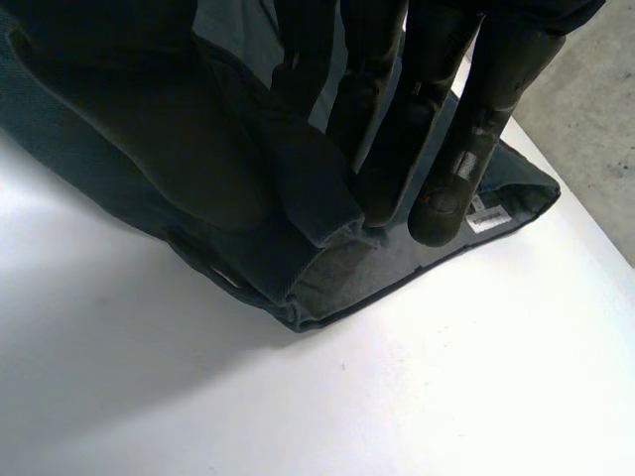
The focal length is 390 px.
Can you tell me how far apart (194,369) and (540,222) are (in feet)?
1.37

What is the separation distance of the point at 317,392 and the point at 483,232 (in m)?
0.22

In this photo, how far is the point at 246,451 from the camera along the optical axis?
0.13m

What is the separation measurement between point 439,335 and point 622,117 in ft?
1.95

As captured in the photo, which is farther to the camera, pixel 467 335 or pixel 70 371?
pixel 467 335

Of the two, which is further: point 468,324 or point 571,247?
point 571,247

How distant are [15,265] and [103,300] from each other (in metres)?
0.03

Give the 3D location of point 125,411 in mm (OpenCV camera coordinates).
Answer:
(-57, 54, 118)

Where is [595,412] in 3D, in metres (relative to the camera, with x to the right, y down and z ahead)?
(0.203, 0.128, 0.278)

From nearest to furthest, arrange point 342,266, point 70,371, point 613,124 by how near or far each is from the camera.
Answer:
point 70,371, point 342,266, point 613,124

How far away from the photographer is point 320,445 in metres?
0.14

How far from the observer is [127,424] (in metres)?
0.12

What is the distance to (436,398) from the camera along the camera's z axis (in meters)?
0.19

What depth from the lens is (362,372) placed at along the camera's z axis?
174 mm

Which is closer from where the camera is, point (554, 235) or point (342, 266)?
point (342, 266)

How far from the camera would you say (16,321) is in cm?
11.4

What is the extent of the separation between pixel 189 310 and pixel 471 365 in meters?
0.16

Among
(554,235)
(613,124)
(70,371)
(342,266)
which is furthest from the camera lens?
(613,124)

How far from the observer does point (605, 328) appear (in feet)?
1.24

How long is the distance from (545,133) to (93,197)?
0.72 meters

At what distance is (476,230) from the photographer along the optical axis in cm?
31.4

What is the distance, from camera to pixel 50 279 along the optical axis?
4.93 inches

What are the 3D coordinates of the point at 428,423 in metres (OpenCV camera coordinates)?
(0.053, 0.088, 0.181)
